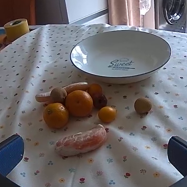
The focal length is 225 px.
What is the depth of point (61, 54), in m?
0.55
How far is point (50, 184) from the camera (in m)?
0.26
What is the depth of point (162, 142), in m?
0.29
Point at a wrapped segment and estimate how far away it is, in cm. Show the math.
Location: (82, 140)
Edge pixels: (57, 152), (106, 133)
Apparent span = sqrt((106 - 57)**2 + (152 - 133)**2) = 53 px
Physical span ~ 7.3 cm
Depth = focal length * physical span / apparent span = 225 * 7.3 / 53 = 31.0 cm
